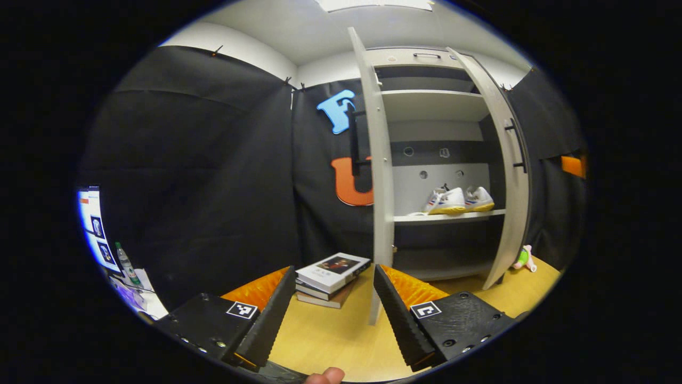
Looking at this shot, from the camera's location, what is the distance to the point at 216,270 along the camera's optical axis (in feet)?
1.689

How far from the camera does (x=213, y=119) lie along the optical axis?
53.3 centimetres

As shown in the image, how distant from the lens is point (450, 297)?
67 millimetres

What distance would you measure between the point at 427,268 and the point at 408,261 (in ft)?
0.268

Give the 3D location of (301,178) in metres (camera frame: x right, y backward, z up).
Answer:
(-0.225, -0.979, 0.096)

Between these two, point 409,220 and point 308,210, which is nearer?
point 409,220

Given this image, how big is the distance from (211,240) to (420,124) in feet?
3.471

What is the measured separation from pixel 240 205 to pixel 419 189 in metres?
0.801

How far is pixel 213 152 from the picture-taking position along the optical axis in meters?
0.562

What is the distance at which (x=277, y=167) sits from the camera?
2.953 feet

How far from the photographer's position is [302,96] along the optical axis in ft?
3.368

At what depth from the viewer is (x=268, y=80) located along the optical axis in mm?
783

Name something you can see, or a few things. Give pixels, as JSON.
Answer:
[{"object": "small plush toy", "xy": [523, 259]}, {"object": "bottle", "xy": [127, 264]}, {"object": "wooden floor", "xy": [330, 336]}]

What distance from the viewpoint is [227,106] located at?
586 millimetres

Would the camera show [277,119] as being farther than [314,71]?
No

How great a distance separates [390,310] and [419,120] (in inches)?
30.70

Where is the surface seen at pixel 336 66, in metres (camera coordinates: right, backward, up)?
(-0.033, -1.304, 1.501)

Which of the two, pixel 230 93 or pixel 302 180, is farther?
pixel 302 180
